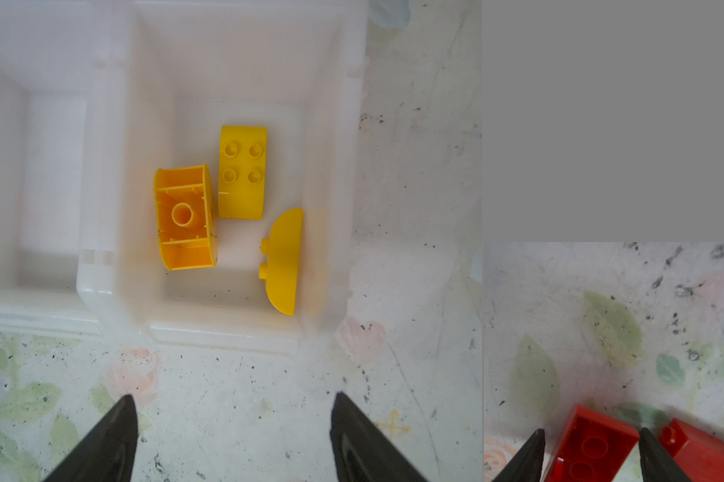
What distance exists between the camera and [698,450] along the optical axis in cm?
8.6

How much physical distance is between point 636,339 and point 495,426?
0.099 meters

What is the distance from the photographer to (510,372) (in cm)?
8.3

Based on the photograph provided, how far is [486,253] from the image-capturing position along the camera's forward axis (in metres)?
0.063

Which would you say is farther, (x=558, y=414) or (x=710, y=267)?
(x=558, y=414)

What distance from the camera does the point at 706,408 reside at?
9.6cm

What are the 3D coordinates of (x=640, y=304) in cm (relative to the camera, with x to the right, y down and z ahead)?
(1.7, -2.6, 7.4)

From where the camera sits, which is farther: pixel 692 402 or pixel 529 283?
pixel 692 402

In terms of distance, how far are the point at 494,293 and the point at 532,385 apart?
48mm

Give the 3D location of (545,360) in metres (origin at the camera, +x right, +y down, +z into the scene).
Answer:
(-0.032, -0.001, 0.082)

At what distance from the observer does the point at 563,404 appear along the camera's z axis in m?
0.091

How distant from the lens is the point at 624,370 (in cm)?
8.5

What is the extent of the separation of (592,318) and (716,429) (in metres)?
0.097

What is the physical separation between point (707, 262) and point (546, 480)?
0.423ft

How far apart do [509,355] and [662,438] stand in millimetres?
98

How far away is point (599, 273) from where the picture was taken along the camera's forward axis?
0.226ft

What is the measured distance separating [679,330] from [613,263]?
0.045 metres

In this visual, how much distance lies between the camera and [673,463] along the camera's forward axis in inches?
2.89

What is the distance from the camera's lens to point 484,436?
0.318 feet

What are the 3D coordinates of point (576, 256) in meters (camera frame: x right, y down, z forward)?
(-0.012, -0.044, 0.066)
